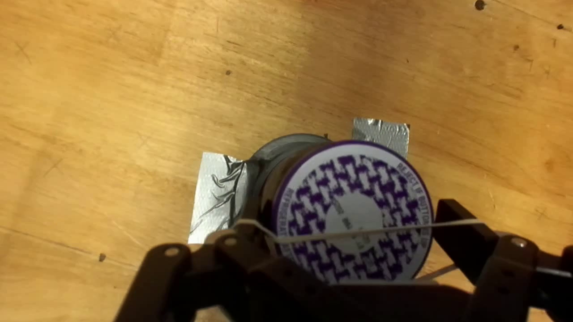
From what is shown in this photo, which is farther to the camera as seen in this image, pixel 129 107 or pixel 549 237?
pixel 549 237

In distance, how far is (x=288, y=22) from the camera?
0.265m

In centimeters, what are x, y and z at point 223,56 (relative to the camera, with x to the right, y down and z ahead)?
(-5.0, -8.4, 25.8)

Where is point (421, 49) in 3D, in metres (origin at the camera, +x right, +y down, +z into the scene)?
(0.112, -0.095, 0.276)

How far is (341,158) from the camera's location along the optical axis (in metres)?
0.128

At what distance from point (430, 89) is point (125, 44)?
247 mm

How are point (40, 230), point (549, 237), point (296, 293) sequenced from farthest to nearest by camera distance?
1. point (549, 237)
2. point (40, 230)
3. point (296, 293)

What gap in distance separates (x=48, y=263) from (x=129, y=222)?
0.207 feet

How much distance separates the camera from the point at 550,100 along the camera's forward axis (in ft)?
0.938

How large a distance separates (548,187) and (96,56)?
38.5 centimetres

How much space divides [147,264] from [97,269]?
17.9 centimetres

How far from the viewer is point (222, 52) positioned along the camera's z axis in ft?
0.848

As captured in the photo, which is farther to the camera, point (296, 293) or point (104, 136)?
point (104, 136)

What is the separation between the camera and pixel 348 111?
0.268 metres

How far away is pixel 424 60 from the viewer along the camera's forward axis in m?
0.276

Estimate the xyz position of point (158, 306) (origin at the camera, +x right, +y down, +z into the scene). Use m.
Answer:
(-0.033, 0.037, 0.084)

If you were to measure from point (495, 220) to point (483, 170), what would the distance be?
1.70 inches

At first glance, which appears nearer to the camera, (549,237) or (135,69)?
(135,69)

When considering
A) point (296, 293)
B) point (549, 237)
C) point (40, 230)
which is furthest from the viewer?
point (549, 237)

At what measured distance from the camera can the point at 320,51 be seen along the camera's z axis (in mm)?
267

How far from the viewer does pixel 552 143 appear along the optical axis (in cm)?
28.5

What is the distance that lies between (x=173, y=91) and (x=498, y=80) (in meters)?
0.271

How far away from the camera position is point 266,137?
0.260m
